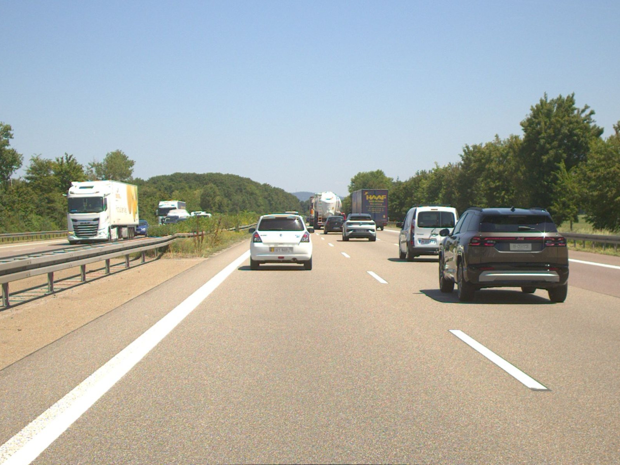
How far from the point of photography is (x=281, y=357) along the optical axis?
46.2 ft

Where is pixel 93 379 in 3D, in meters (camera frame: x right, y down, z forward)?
(-1.99, 1.34, 12.19)

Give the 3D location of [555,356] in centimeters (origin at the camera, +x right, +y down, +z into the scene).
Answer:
(268, 135, 1455)

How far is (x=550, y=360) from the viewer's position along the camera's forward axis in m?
14.0

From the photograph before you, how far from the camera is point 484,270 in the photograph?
21.9 meters

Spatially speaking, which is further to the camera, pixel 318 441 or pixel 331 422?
pixel 331 422

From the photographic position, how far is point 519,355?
14567mm

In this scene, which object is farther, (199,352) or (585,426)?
(199,352)

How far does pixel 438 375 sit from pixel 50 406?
3.95 meters

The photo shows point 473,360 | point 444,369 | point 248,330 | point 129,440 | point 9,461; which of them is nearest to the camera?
point 9,461

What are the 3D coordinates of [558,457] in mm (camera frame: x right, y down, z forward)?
(1588, 1433, 8505)

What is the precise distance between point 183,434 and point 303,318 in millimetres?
10380

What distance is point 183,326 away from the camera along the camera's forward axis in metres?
18.2

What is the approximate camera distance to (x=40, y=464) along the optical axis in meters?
8.06

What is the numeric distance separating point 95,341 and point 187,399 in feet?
15.7

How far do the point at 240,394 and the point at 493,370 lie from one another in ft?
9.98

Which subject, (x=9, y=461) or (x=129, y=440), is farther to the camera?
(x=129, y=440)

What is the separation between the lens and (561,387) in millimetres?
11841

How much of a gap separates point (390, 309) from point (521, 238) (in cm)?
244

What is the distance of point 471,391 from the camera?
37.7 feet

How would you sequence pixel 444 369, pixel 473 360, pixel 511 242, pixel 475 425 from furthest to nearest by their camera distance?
pixel 511 242 > pixel 473 360 > pixel 444 369 > pixel 475 425

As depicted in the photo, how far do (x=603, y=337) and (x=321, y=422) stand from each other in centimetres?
787

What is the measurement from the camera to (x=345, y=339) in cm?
1616
